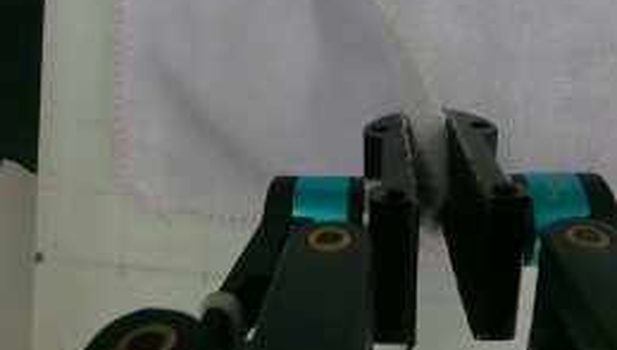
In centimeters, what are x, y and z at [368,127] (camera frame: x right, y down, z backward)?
(1.2, -0.9, -10.0)

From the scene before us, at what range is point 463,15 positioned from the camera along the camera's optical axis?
0.403 feet

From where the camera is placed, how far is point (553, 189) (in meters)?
0.08

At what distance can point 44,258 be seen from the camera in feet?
0.51

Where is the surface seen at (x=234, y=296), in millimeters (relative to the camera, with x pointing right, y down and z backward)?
(-10, 16, -72)

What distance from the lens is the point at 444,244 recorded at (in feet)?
0.38

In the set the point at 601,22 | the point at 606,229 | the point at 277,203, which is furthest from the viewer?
the point at 601,22

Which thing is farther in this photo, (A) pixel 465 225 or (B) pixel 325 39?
(B) pixel 325 39

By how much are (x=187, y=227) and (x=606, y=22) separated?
12.0 cm

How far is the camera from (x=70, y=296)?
155mm

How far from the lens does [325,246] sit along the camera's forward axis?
0.229 ft

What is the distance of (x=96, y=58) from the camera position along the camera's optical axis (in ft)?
0.48

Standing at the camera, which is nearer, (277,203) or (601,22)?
(277,203)

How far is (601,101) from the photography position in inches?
4.65

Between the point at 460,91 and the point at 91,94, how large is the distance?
0.325 feet

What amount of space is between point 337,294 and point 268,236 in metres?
0.02

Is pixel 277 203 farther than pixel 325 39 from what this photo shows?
No

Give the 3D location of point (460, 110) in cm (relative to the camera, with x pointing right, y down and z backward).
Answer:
(3.7, -1.5, -12.0)

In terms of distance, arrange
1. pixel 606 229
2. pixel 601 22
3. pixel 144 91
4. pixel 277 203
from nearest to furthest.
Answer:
pixel 606 229
pixel 277 203
pixel 601 22
pixel 144 91

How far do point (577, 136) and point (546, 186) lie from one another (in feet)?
0.16

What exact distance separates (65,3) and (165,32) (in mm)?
30

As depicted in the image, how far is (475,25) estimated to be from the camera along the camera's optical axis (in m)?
0.12

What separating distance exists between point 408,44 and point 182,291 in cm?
8.9
